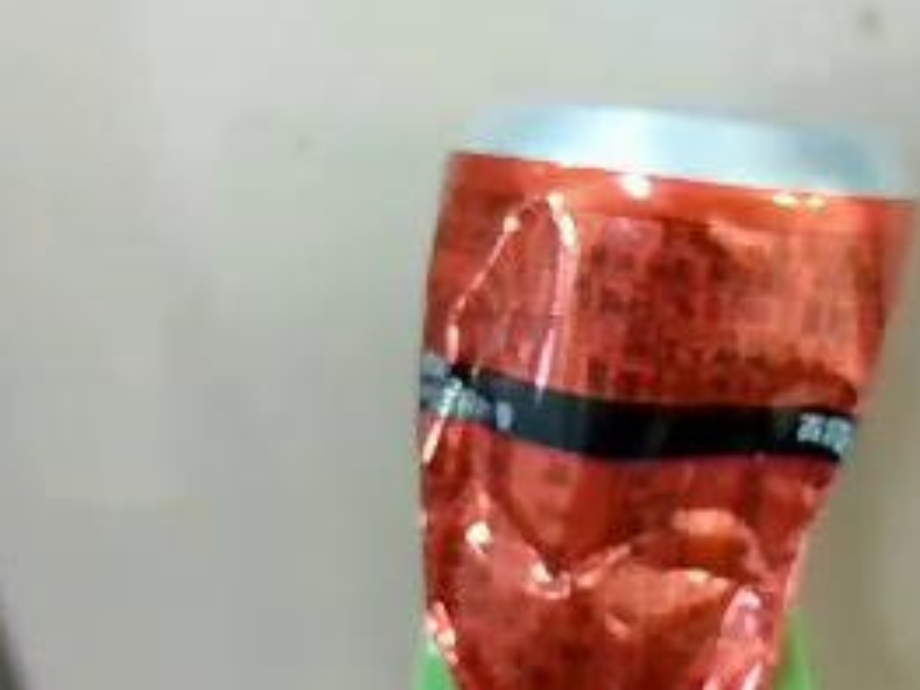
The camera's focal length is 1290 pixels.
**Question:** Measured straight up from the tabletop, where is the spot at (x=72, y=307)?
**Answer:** Its height is 0.000 metres.

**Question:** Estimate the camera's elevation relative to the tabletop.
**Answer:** It's 0.177 metres up.

